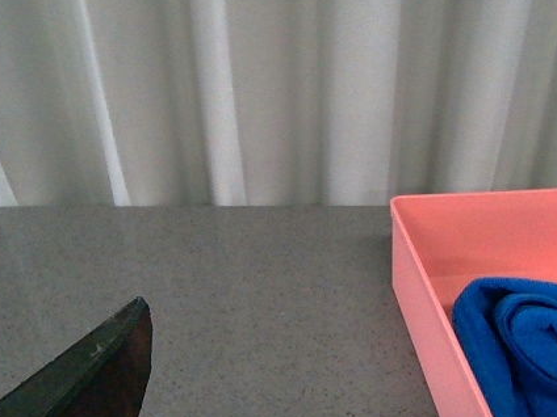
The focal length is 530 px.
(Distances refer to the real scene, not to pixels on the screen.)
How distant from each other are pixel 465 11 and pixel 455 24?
0.065 feet

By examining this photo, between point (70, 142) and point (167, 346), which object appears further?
point (70, 142)

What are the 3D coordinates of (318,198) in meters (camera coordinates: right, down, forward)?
(0.060, -0.015, 0.763)

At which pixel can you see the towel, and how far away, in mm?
(553, 383), 373 mm

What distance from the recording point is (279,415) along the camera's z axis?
1.414ft

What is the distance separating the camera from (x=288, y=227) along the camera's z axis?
67.7 centimetres

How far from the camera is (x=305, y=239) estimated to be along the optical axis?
651 millimetres

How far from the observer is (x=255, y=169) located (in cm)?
70.1

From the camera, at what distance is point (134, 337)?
0.311 feet

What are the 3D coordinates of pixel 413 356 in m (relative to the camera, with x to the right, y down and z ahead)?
(0.125, 0.137, 0.478)

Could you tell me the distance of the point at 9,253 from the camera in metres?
0.65

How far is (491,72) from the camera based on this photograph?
0.61m

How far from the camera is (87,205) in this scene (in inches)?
31.36

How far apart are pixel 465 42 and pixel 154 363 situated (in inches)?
19.90

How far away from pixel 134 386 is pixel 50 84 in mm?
683

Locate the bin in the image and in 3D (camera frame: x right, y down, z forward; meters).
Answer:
(423, 311), at (0.120, 0.085, 0.425)

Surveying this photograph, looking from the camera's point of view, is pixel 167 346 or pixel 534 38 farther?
pixel 534 38

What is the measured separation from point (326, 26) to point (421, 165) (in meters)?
0.24

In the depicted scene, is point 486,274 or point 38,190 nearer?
point 486,274
